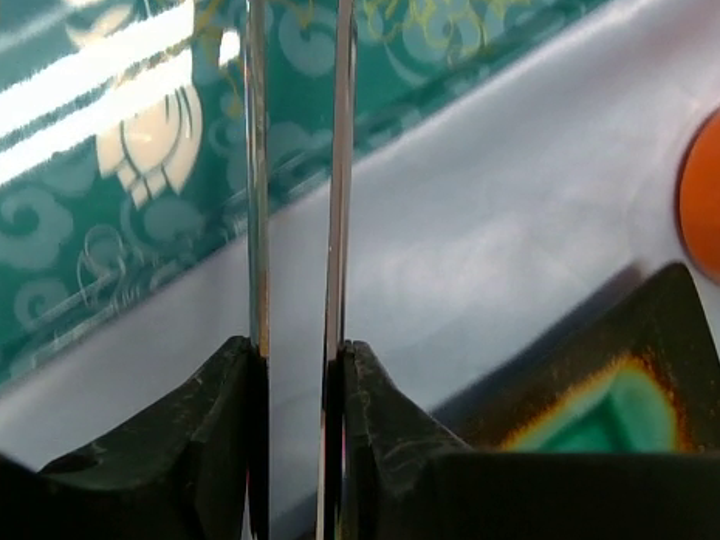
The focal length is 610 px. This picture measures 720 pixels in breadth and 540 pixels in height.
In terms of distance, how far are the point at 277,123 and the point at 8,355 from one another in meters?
0.108

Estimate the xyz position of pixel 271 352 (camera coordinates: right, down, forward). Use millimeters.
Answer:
(-29, 27, 200)

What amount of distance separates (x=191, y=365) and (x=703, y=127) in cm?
22.6

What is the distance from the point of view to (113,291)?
179 millimetres

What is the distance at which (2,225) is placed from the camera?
0.168 m

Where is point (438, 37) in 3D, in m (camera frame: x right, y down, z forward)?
(0.027, -0.079, 0.211)

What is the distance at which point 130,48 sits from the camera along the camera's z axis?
0.175 m

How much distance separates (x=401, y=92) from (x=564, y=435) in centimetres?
14.7

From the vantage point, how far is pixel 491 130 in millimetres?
216

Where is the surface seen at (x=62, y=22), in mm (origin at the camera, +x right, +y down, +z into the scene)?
(-84, -70, 167)

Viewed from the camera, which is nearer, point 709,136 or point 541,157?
point 541,157

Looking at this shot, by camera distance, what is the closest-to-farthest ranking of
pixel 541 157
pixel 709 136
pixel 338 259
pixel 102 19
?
pixel 102 19 → pixel 338 259 → pixel 541 157 → pixel 709 136

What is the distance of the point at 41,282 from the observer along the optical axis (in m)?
0.174

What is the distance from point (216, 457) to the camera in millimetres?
92

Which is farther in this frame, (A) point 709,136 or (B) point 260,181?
(A) point 709,136

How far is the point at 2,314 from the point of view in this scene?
0.170 meters

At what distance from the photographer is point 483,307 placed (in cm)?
23.0

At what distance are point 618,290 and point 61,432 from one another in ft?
0.701

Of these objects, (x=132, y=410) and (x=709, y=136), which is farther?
(x=709, y=136)

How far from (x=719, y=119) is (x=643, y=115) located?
0.034 m

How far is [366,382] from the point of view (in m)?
0.112

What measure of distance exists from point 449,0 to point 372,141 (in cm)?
5.8

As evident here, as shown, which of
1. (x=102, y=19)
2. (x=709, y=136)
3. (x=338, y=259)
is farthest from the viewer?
(x=709, y=136)
